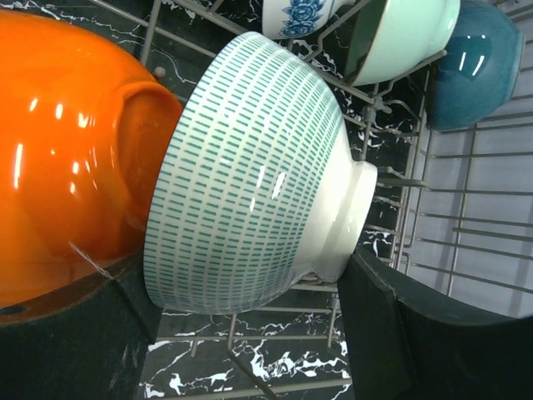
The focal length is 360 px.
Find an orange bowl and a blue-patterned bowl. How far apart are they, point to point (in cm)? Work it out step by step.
Orange bowl: pixel (48, 116), depth: about 11.1 cm
Blue-patterned bowl: pixel (264, 187), depth: about 10.5 cm
Difference across the image: about 7.0 cm
Depth difference = 11.1 - 10.5 = 0.6 cm
Distance = sqrt(difference across the image^2 + depth difference^2) = sqrt(7.0^2 + 0.6^2) = 7.0 cm
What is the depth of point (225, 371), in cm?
32.3
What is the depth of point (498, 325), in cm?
4.2
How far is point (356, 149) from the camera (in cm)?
37.9
